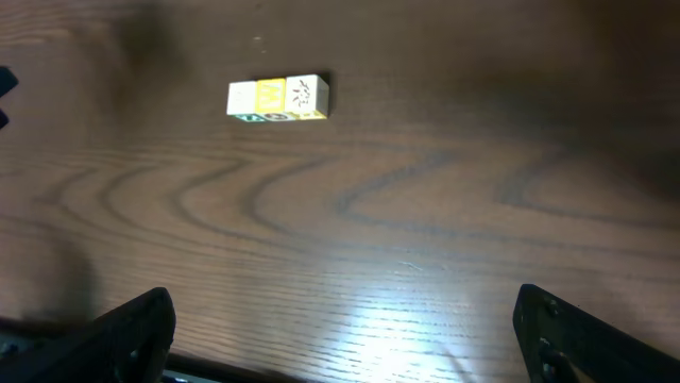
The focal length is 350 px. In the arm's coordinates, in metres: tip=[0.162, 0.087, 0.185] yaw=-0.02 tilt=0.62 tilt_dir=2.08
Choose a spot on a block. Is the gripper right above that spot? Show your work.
Block: pixel (308, 90)
Going straight down, the gripper lands at: (421, 256)
Offset right in the image: about -0.086 m
Offset up in the image: about 0.136 m
Image right, in the arm's axes = (cos(yaw), sin(yaw)) = (cos(-0.02), sin(-0.02)) = (1.000, -0.020)
Image up, in the arm's axes = (-sin(yaw), cos(yaw)) = (0.020, 1.000)
Move = offset right * image right + offset up * image up = -0.086 * (1.000, -0.020) + 0.136 * (0.020, 1.000) = (-0.083, 0.138) m
Goal = tip + move = (0.162, 0.087) + (-0.083, 0.138) = (0.079, 0.225) m
Distance to move = sqrt((-0.083)^2 + 0.138^2) = 0.161 m
Lined up (within 0.02 m)? 0.161 >= 0.02, so no
